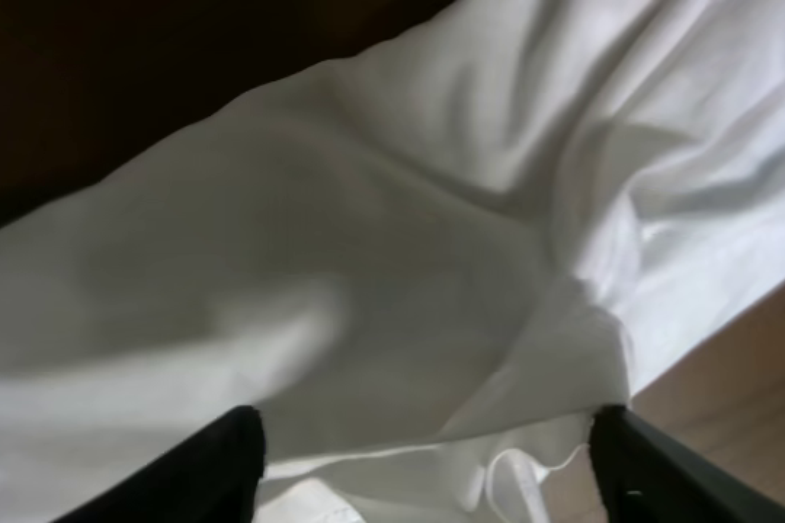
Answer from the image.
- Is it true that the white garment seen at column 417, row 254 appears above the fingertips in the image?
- yes
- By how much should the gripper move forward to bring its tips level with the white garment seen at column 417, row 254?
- 5.5 cm
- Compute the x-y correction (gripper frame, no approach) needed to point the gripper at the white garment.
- 0.3 cm to the left and 1.3 cm up
